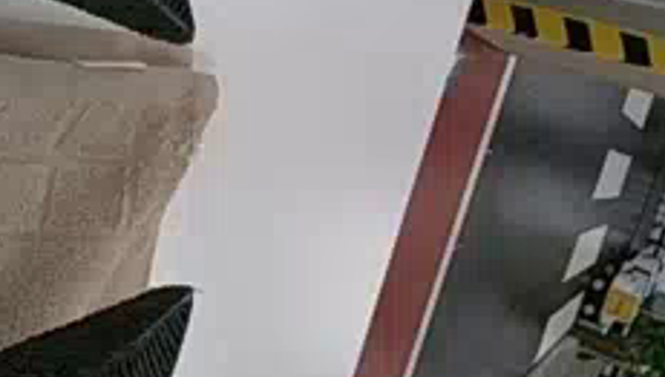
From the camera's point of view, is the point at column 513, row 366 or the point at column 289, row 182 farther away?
The point at column 513, row 366
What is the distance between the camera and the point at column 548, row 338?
Approx. 21.5 ft
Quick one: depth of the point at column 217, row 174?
Approx. 1.2 ft
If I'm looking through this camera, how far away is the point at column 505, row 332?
Approx. 15.7 ft
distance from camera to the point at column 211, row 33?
Approx. 1.0 ft
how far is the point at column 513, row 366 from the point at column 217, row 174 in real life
Approx. 18.6 ft
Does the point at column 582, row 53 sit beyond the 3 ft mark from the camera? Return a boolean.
True
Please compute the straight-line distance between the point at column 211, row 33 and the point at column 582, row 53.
Approx. 6.2 ft
